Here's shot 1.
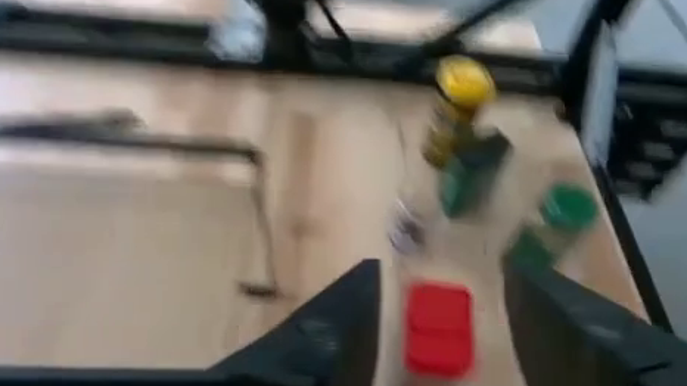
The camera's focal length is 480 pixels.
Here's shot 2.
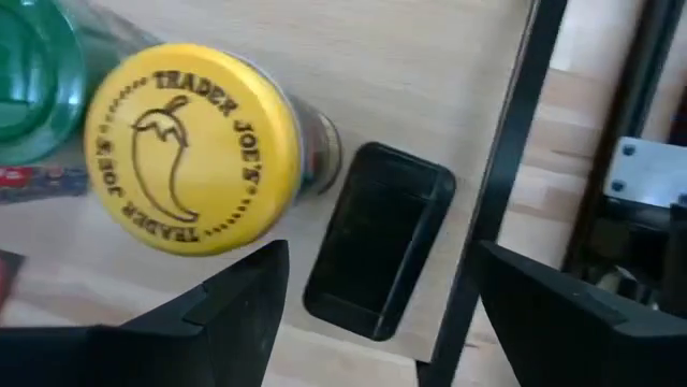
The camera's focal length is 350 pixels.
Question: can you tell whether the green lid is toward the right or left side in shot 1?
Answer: right

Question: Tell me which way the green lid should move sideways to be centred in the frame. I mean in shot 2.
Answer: right

